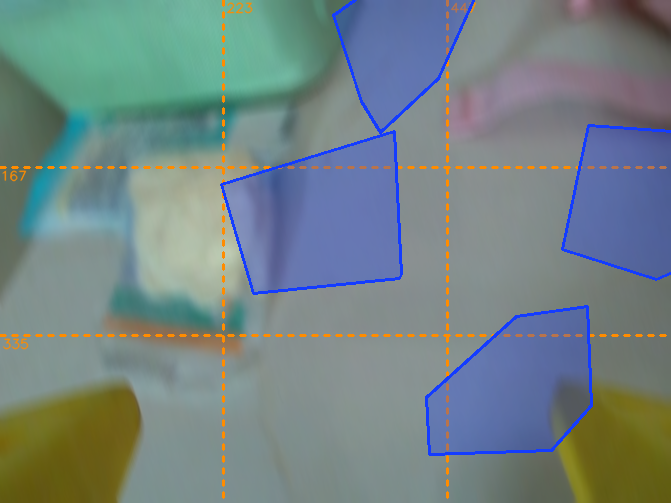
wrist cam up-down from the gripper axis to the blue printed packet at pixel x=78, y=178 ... up: 0.2 centimetres
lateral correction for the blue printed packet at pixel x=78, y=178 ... left: 16.4 centimetres
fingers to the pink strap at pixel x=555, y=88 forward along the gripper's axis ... 11.7 centimetres
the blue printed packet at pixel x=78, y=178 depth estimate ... 25.6 centimetres
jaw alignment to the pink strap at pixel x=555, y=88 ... right: 9.1 centimetres, then up: 5.9 centimetres
